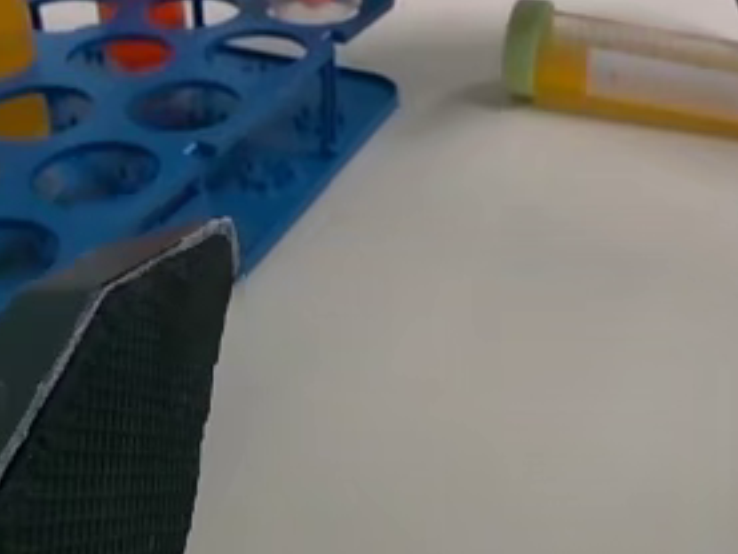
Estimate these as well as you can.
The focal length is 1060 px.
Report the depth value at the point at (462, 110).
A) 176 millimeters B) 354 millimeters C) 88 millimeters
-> B
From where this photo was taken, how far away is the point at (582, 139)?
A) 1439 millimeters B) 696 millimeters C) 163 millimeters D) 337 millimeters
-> D
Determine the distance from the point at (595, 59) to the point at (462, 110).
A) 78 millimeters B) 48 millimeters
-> B
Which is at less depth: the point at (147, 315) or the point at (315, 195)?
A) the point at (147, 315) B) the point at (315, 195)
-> A
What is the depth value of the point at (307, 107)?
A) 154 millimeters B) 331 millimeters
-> B
